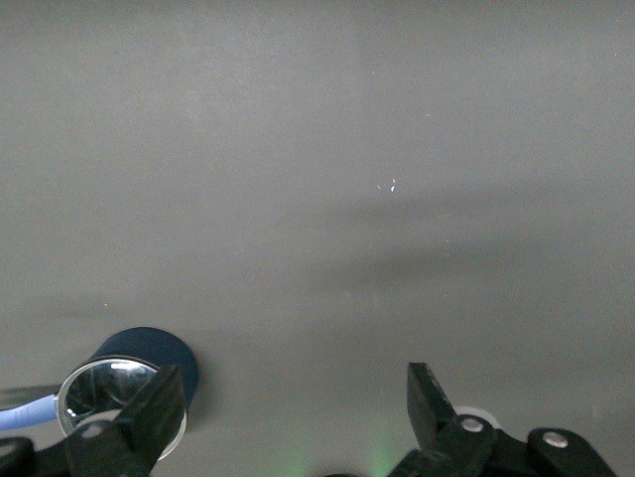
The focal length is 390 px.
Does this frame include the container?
Yes
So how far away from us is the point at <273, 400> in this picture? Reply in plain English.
The point at <273, 400> sits 62.3 centimetres from the camera.
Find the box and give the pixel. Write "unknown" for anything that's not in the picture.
unknown
